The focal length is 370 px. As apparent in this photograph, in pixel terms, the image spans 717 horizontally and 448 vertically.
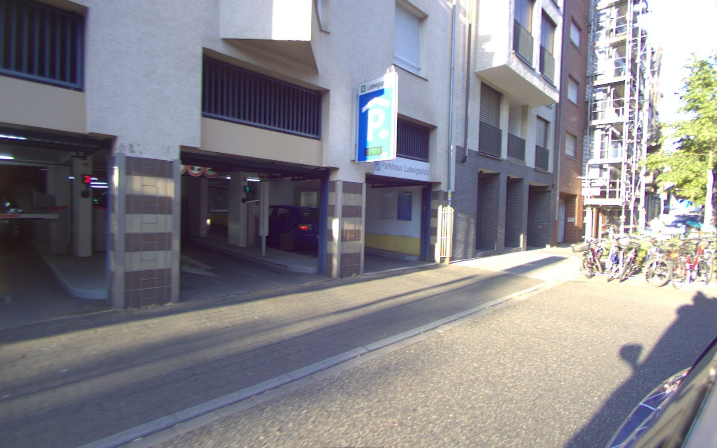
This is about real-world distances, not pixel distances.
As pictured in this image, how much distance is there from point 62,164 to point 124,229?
7.65 m

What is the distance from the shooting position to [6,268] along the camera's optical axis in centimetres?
760

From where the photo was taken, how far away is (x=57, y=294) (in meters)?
5.78

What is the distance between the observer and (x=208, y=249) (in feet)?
36.9

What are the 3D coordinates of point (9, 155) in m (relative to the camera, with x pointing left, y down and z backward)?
(9.44, -1.70, -10.16)

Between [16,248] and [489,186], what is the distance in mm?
14844

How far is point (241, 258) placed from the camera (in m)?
9.78

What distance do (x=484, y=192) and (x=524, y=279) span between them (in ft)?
18.6

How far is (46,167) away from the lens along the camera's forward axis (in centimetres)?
1174

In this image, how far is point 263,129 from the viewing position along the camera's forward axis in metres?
6.63

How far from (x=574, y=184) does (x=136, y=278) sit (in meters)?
20.5

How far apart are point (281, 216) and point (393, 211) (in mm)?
3696

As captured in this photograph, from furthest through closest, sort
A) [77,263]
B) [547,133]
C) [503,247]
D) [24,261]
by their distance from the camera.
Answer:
1. [547,133]
2. [503,247]
3. [24,261]
4. [77,263]

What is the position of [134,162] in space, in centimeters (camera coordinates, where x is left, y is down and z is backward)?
(298, -75, -505)

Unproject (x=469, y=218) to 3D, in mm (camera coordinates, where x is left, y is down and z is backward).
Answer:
(-3701, -19, -11782)

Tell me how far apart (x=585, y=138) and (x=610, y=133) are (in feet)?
4.34

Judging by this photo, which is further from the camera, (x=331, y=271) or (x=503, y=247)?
(x=503, y=247)

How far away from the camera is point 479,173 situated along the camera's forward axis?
1224 cm

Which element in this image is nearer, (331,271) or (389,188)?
(331,271)

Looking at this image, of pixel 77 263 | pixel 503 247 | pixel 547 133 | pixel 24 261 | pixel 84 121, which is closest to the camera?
pixel 84 121

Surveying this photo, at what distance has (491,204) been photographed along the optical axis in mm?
13595

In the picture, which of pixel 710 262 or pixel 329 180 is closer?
pixel 329 180

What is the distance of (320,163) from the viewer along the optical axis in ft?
24.9
